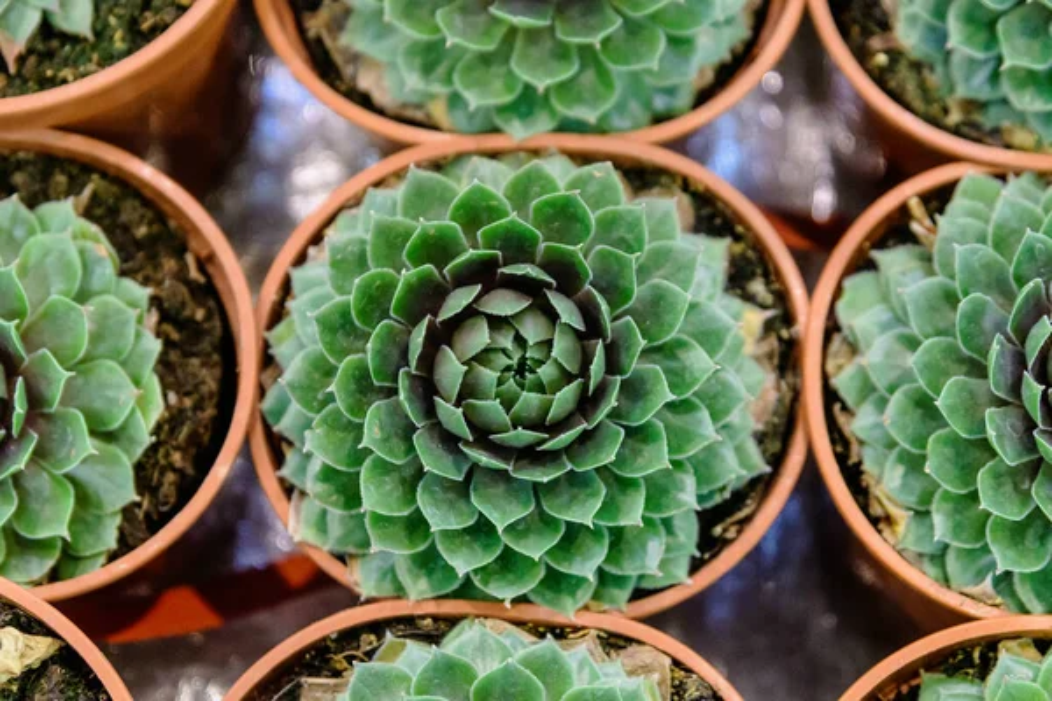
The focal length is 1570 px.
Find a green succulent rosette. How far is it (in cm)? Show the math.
Location: (512, 386)
Endpoints: (267, 393), (768, 379)
Size in the image = sqrt((768 - 267)**2 + (393 - 379)**2) = 501 px
Real size ~ 8.9 cm
Depth = focal length * real size / size in the image = 1570 * 8.9 / 501 = 27.9 cm
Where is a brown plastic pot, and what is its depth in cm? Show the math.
Location: (582, 151)
Endpoints: (277, 256), (798, 419)
Size in the image = sqrt((798 - 277)**2 + (419 - 256)**2) = 546 px
Real size ~ 10.8 cm
Depth = focal length * real size / size in the image = 1570 * 10.8 / 546 = 31.1 cm
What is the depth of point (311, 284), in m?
0.30
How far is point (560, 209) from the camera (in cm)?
27.7
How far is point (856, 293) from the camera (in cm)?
31.1
